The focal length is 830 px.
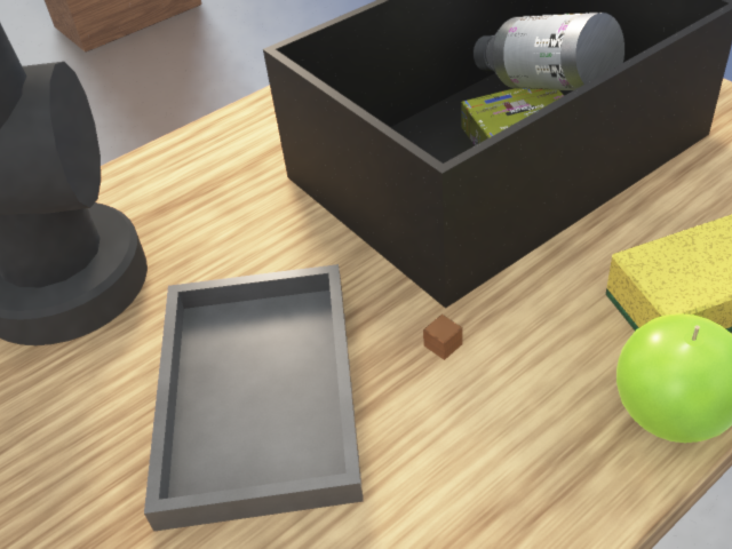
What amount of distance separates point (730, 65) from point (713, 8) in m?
1.821

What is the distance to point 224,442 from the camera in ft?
1.690

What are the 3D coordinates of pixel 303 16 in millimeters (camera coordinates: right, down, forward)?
(-195, -810, 2626)

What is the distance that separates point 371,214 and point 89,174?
0.630 ft

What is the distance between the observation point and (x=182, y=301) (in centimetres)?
59.3

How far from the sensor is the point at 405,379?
54.0cm

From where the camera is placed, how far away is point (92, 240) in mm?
592

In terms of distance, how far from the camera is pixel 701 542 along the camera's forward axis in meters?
1.300

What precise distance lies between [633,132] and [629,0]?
0.481ft

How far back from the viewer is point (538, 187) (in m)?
0.571

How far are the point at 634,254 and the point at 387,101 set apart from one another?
0.269 m

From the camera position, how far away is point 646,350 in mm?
462

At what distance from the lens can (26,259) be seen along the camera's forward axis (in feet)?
1.840

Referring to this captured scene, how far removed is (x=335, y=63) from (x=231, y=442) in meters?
0.310

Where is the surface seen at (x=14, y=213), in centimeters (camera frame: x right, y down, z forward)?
(-22.0, -3.8, 53.3)

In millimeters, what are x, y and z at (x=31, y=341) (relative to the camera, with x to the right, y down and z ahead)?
(-228, 46, 581)

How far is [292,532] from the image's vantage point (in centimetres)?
47.1
